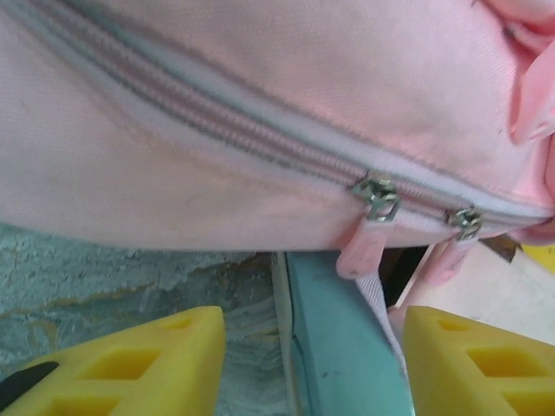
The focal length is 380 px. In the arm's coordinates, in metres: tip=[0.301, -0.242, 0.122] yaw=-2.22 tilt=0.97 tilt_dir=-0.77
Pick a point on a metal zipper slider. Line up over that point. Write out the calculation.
Metal zipper slider: pixel (362, 253)
Where the gripper would land: (278, 361)
Offset right in the picture ≈ 0.017 m
Offset up in the picture ≈ 0.024 m
Picture right, in the arm's axes = (cos(yaw), sin(yaw)) = (cos(-2.22), sin(-2.22)) = (-0.605, -0.797)
Picture up, in the arm's axes = (-sin(yaw), cos(yaw)) = (0.797, -0.605)
Move = offset right × picture right + offset up × picture up = 0.017 × (-0.605, -0.797) + 0.024 × (0.797, -0.605) = (0.009, -0.028) m
Goal = tip + move = (0.301, -0.242) + (0.009, -0.028) = (0.310, -0.270) m
Length of the move = √(0.009² + (-0.028)²) = 0.029 m
Lined up before moving (within 0.02 m)? 0.029 ≥ 0.02, so no
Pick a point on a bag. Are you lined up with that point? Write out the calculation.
Bag: pixel (209, 104)
Where the gripper would land: (278, 361)
Offset right in the picture ≈ -0.028 m
Offset up in the picture ≈ 0.037 m
Picture right, in the arm's axes = (cos(yaw), sin(yaw)) = (cos(-2.22), sin(-2.22)) = (-0.605, -0.797)
Picture up, in the arm's axes = (-sin(yaw), cos(yaw)) = (0.797, -0.605)
Move = offset right × picture right + offset up × picture up = -0.028 × (-0.605, -0.797) + 0.037 × (0.797, -0.605) = (0.046, 0.000) m
Goal = tip + move = (0.301, -0.242) + (0.046, 0.000) = (0.347, -0.242) m
Length of the move = √(0.046² + 0.000²) = 0.046 m
Lined up (within 0.02 m)? 0.046 ≥ 0.02, so no
